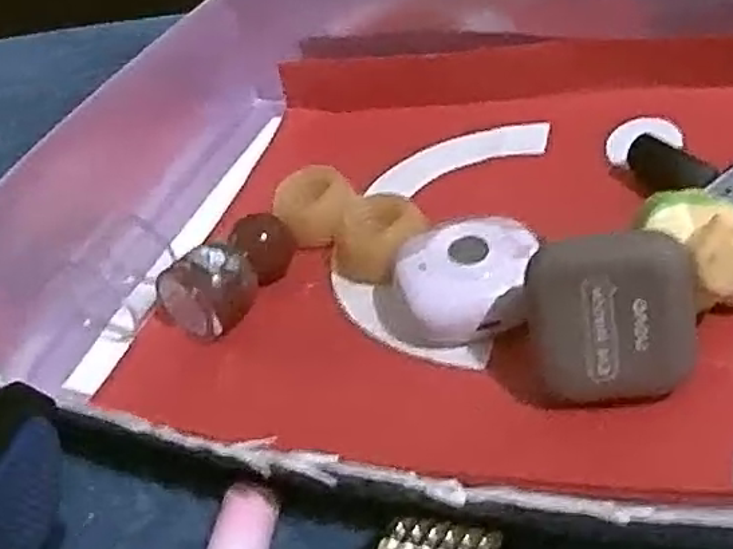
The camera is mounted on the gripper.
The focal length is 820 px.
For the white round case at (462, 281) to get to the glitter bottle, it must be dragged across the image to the left.
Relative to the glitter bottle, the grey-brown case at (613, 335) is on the right in the image.
